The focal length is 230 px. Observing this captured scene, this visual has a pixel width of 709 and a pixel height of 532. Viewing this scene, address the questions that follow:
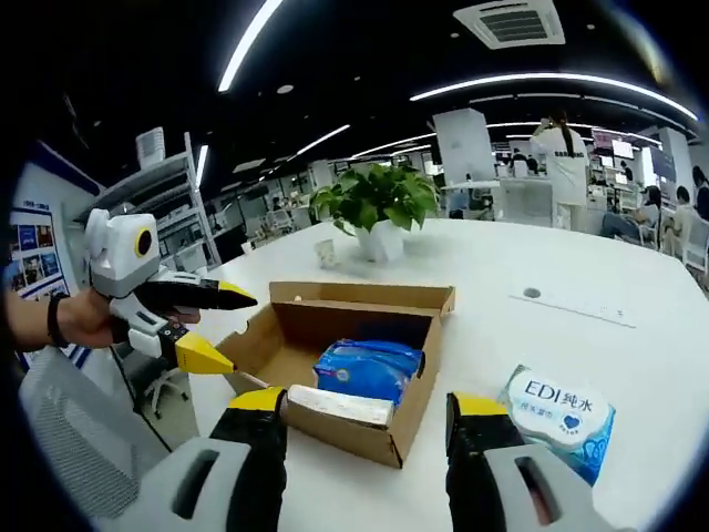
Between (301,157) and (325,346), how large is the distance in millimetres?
6079

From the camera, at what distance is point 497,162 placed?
15.693ft

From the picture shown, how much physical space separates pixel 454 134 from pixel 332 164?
123.35 inches

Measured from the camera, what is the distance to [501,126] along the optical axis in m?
4.425

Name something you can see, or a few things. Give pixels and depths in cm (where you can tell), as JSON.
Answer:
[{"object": "blue wipes packet", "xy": [559, 416]}, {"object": "open cardboard shoe box", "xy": [417, 408], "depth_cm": 20.4}]

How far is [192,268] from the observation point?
1730 mm

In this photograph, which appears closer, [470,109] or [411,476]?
[411,476]

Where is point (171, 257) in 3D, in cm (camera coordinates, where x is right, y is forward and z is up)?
(-178.9, 158.6, 25.1)

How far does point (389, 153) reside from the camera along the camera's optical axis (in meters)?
5.321

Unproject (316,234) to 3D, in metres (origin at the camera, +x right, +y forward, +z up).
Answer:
(-0.320, 1.450, 0.323)

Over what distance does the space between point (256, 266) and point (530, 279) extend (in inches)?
43.49

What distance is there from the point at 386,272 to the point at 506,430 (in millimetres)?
587

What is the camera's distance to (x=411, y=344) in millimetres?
288

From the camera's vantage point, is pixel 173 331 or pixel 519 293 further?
pixel 519 293

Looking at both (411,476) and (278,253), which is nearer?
(411,476)

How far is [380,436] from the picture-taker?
0.151 meters

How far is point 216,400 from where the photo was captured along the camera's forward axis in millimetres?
302

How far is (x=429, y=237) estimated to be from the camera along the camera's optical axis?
0.869 m
